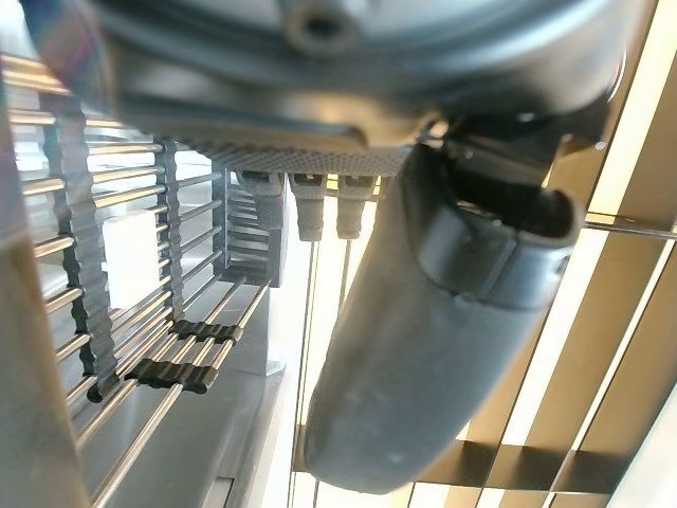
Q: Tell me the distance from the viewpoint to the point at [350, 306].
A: 6.7 centimeters.
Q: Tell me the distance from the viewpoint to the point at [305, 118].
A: 5.1 centimeters.
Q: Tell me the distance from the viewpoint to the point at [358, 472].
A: 7.7 centimeters.
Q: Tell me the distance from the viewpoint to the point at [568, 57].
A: 4.4 centimeters.
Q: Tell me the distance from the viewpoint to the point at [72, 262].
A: 17.9 centimeters.
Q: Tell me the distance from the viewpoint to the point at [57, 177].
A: 16.3 centimeters.
